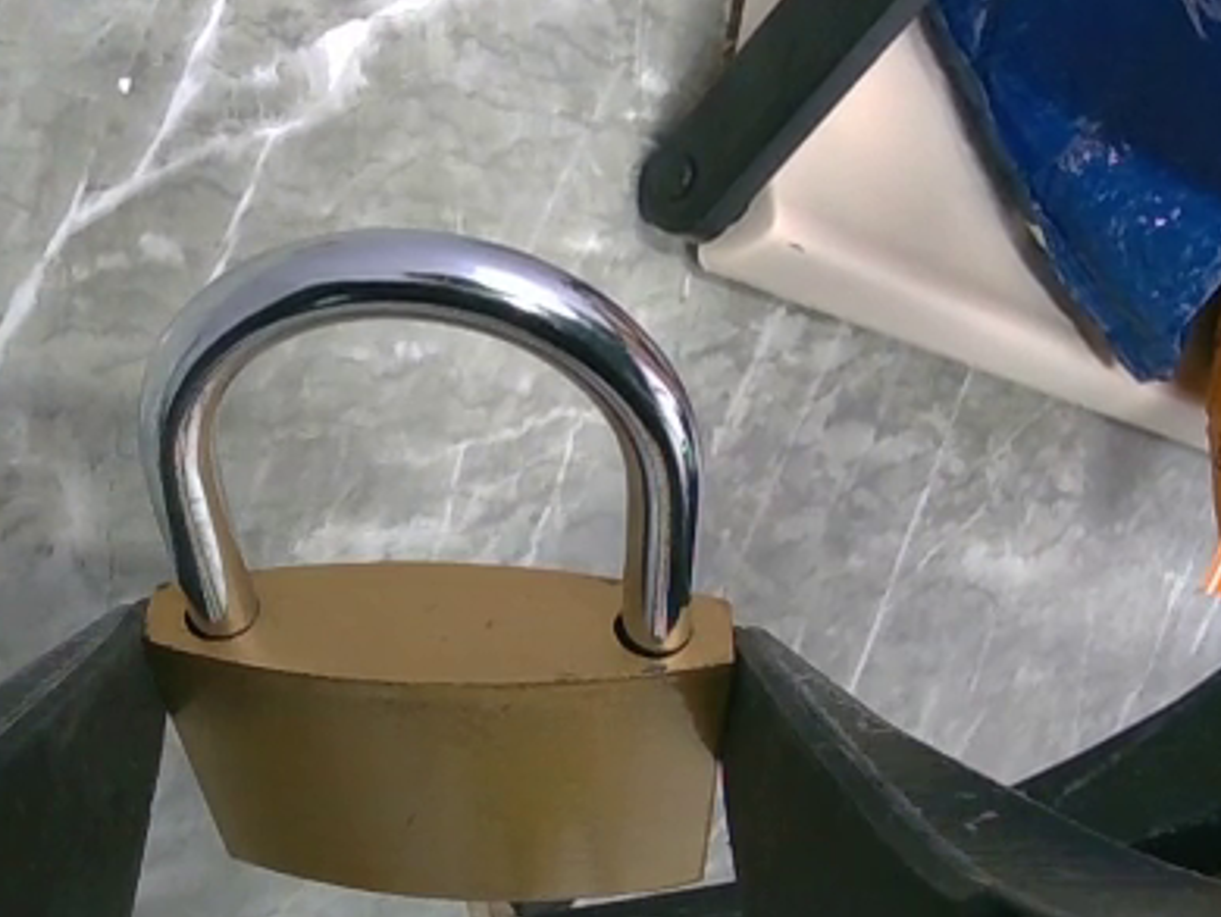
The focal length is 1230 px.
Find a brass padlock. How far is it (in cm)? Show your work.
Position in the image: (402, 727)
Opposite edges: (178, 574), (691, 558)
Size in the image = √((691 − 178)² + (574 − 558)²) = 513 px
Physical size ≈ 5.4 cm
Depth = focal length × physical size ÷ size in the image = 1230 × 5.4 ÷ 513 = 12.9 cm
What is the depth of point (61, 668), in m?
0.121
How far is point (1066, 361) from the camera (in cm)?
40.5
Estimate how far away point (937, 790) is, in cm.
9.2
